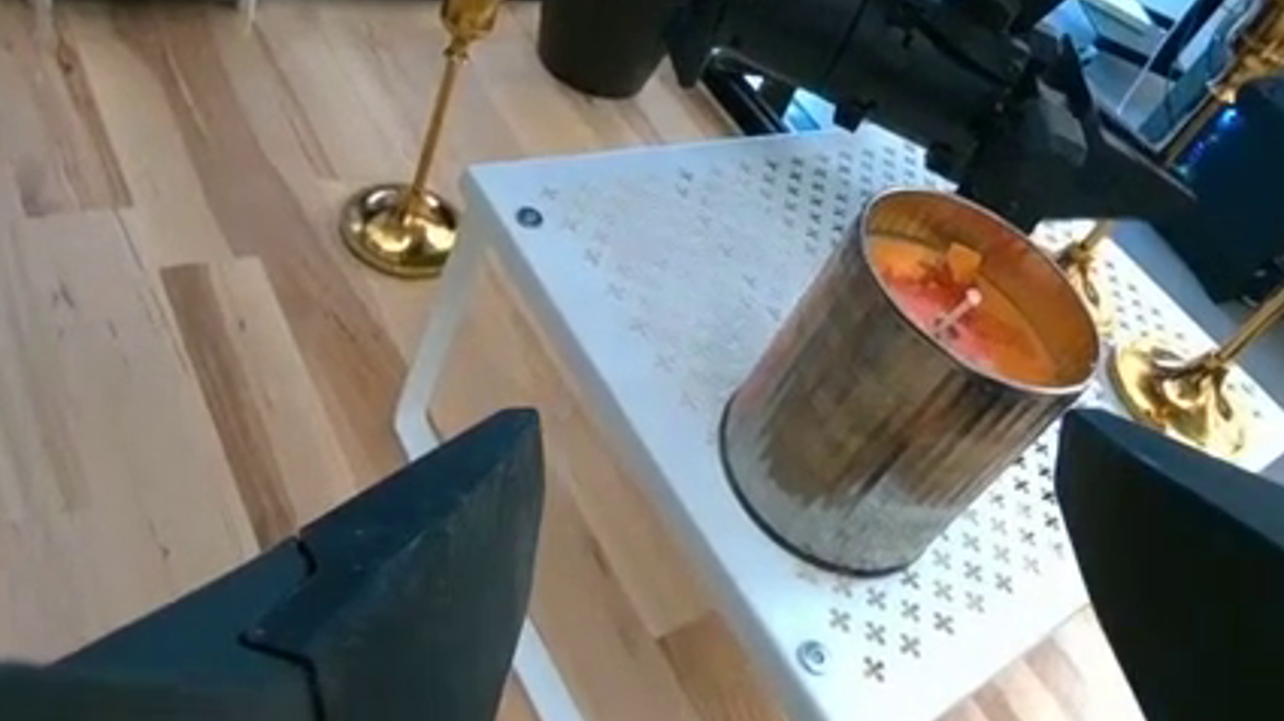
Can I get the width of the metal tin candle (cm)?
about 7.1 centimetres

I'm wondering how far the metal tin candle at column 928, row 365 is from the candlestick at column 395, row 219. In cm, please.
about 36.1 centimetres

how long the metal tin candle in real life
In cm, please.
about 11.5 centimetres

